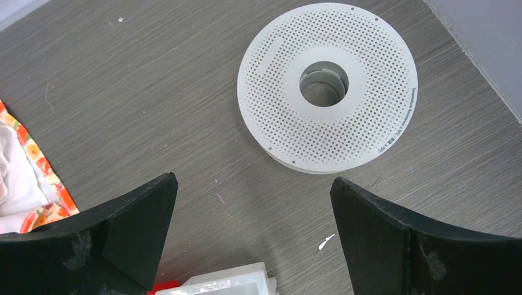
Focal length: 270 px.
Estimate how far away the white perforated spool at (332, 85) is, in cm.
29.7
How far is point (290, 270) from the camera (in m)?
0.341
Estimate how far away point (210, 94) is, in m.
0.387
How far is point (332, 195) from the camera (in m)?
0.148
